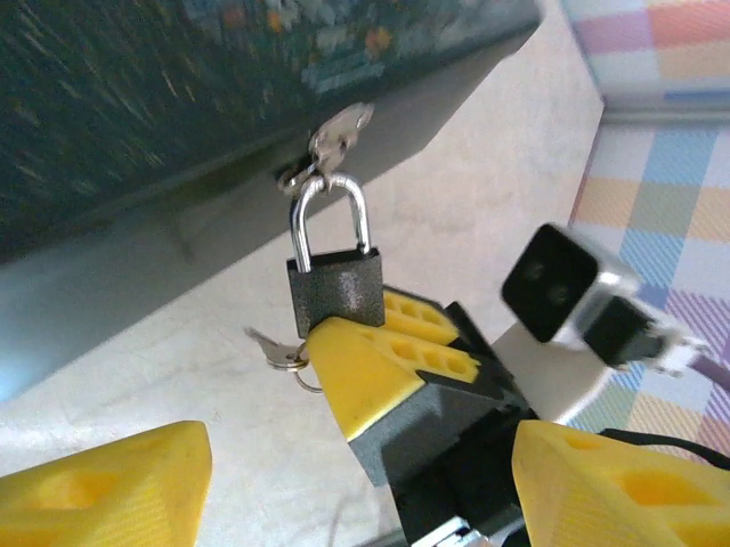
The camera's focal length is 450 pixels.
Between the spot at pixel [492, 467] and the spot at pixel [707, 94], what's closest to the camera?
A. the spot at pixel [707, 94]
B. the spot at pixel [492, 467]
B. the spot at pixel [492, 467]
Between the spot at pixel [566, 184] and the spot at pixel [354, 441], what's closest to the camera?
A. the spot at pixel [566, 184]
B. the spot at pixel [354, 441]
B. the spot at pixel [354, 441]
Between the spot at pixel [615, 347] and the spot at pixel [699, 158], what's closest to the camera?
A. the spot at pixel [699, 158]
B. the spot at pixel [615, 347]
B. the spot at pixel [615, 347]
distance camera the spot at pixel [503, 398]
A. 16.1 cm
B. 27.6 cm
A. 16.1 cm
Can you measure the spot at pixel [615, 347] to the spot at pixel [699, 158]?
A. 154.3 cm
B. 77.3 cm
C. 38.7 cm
B. 77.3 cm
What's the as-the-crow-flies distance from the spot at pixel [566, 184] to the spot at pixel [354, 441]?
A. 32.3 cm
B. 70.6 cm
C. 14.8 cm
B. 70.6 cm
